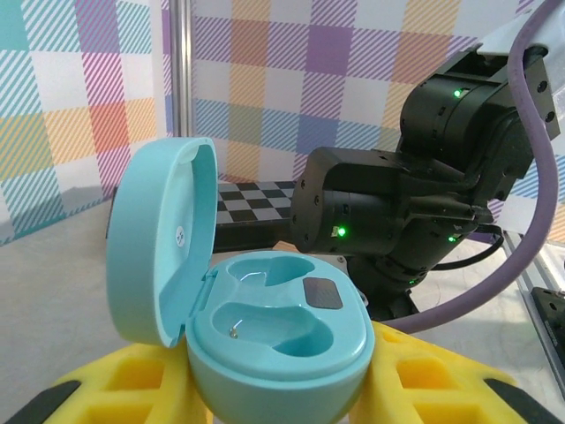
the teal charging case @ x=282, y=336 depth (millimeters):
72
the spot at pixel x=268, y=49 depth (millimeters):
736
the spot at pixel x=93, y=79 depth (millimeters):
613
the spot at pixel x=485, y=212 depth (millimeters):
242
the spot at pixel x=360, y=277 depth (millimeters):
293
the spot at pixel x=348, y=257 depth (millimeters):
312
